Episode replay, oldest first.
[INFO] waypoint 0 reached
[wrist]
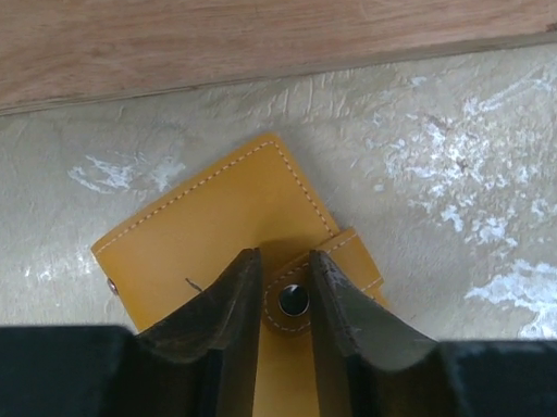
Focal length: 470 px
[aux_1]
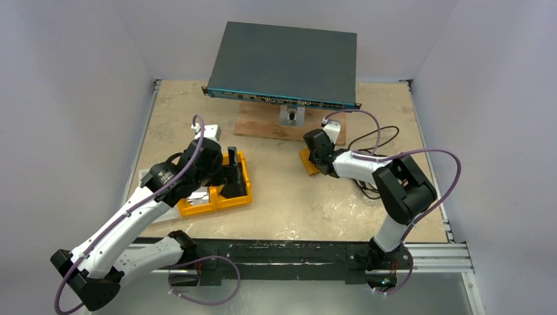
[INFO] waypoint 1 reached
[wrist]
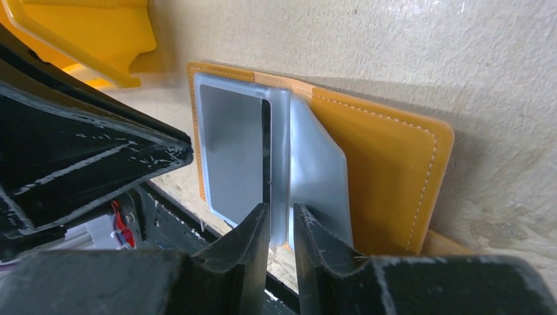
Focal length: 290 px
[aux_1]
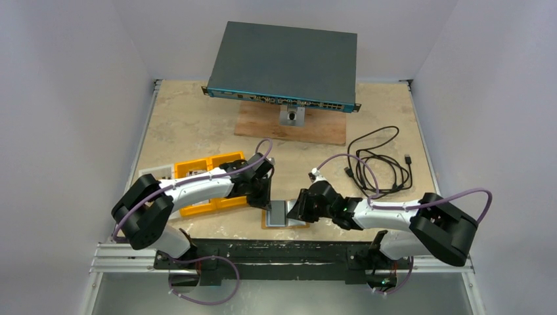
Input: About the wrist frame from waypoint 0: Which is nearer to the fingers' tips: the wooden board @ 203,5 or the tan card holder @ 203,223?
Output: tan card holder
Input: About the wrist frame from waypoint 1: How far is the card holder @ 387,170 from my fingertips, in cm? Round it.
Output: 6
